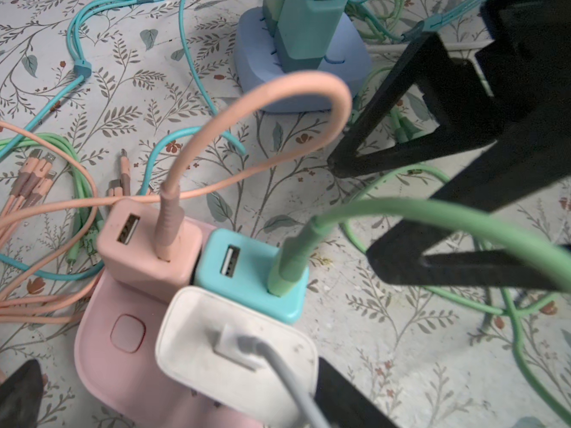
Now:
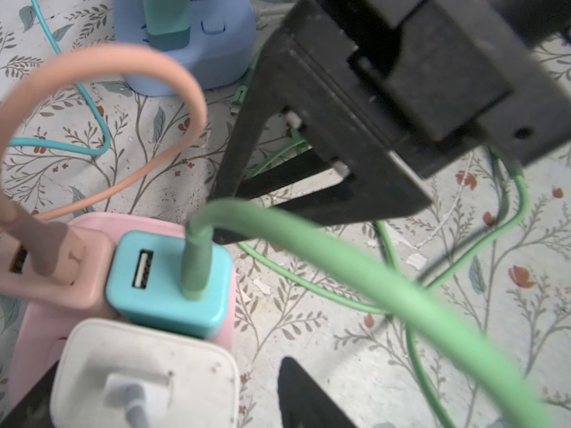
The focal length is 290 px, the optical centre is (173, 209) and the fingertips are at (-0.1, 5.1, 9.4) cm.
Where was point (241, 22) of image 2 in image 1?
[357, 56]
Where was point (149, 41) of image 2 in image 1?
[282, 65]
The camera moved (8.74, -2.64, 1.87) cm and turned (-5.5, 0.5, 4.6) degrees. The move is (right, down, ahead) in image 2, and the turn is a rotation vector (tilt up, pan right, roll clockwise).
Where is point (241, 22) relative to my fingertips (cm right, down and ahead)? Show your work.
Match in image 1: (357, 56)
Lens distortion: small
Corrected for the turn = (357, 56) rotated by (5.5, -0.5, -4.6) degrees = (350, 4)
Shift in x = 350 - 241 = 109 px
Pixels from centre = 350 - 173 = 177 px
Depth = (focal length * move right - pixels from centre * move ahead) / shift = (290 * 8.74 - 177 * 1.87) / 109 = (2534.6 - 330.99) / 109 = 2203.61 / 109 = 20.2 cm
Right of the camera ~ 4.7 cm
Down from the camera ~ -12.2 cm
From the fingertips = (right, down, depth) - fingertips = (4.7, -12.2, 20.2) - (-0.1, 5.1, 9.4) = (4.8, -17.3, 10.8) cm
Between the fingers? no
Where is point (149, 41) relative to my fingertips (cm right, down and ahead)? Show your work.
Match in image 1: (282, 65)
Lens distortion: small
Corrected for the turn = (282, 65) rotated by (5.5, -0.5, -4.6) degrees = (272, 20)
Shift in x = 272 - 149 = 123 px
Pixels from centre = 272 - 173 = 99 px
Depth = (focal length * move right - pixels from centre * move ahead) / shift = (290 * 8.74 - 99 * 1.87) / 123 = (2534.6 - 185.13) / 123 = 2349.47 / 123 = 19.1 cm
Right of the camera ~ -1.6 cm
Down from the camera ~ -10.4 cm
From the fingertips = (right, down, depth) - fingertips = (-1.6, -10.4, 19.1) - (-0.1, 5.1, 9.4) = (-1.5, -15.5, 9.7) cm
Between the fingers? no
